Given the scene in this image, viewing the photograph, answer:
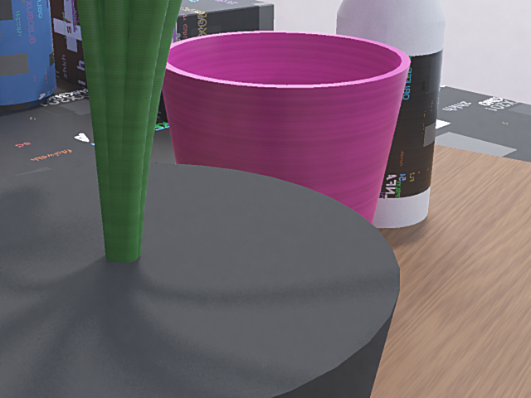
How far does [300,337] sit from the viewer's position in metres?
0.130

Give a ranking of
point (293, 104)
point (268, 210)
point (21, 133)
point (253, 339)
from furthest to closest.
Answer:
point (21, 133)
point (293, 104)
point (268, 210)
point (253, 339)

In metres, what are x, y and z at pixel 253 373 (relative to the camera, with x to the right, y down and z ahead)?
(-0.002, 0.025, 0.121)

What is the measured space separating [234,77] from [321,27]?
266.9 centimetres

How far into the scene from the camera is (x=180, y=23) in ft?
1.744

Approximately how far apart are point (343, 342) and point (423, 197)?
0.277 m

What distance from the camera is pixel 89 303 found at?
0.139 metres

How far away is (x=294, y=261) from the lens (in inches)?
6.07

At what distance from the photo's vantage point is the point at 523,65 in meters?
2.753

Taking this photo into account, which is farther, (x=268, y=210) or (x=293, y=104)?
(x=293, y=104)

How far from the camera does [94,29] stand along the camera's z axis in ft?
0.453

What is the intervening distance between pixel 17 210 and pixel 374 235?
73mm

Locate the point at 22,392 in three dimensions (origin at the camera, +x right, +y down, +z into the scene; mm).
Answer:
(-33, 26, 116)

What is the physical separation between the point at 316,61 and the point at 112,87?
0.709 ft

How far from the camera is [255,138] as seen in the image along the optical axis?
10.87 inches

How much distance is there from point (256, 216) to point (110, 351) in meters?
0.055

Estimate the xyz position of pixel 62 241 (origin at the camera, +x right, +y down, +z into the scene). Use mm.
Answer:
(-39, 8, 161)

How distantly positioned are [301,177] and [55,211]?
0.122m

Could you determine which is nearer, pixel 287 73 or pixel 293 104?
pixel 293 104

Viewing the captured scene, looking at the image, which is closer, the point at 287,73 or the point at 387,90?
the point at 387,90

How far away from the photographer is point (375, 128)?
288mm

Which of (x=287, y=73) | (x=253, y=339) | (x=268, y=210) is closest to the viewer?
(x=253, y=339)

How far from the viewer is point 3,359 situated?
0.123 m
